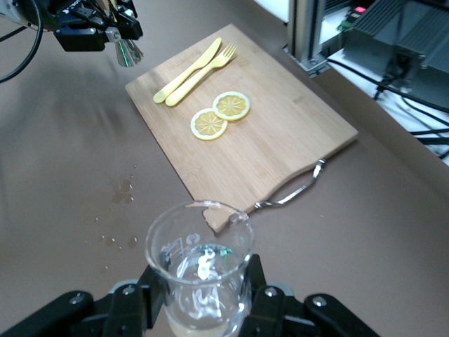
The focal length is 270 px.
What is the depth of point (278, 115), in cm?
40.3
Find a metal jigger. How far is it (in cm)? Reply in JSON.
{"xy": [130, 55], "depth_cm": 41.9}
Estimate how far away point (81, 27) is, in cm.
36.5
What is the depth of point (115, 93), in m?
0.513
